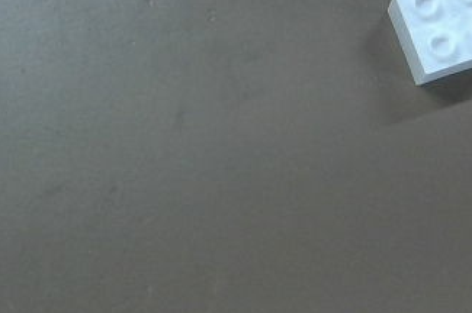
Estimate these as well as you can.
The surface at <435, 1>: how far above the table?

It's 2.2 centimetres up.

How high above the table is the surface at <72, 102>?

Its height is 0.0 centimetres.

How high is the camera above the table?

It's 25.5 centimetres up.

